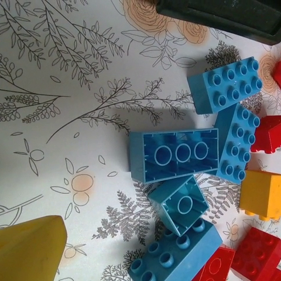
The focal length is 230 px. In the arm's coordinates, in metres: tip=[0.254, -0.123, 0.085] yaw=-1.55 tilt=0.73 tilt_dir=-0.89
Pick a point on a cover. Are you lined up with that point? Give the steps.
Cover: pixel (61, 106)
Where the gripper would land if it went straight down: (115, 190)
Offset right in the picture ≈ -0.032 m
Offset up in the picture ≈ 0.054 m
Picture right, in the arm's axes = (cos(yaw), sin(yaw)) = (cos(-1.55), sin(-1.55)) = (0.021, -1.000)
Picture up, in the arm's axes = (-sin(yaw), cos(yaw)) = (1.000, 0.021)
Move = offset right × picture right + offset up × picture up = -0.032 × (0.021, -1.000) + 0.054 × (1.000, 0.021) = (0.053, 0.033) m
New position = tip + move = (0.254, -0.123) + (0.053, 0.033) = (0.307, -0.090) m
Length of the move = √(0.053² + 0.033²) = 0.062 m
Lined up (within 0.02 m)? 0.062 ≥ 0.02, so no
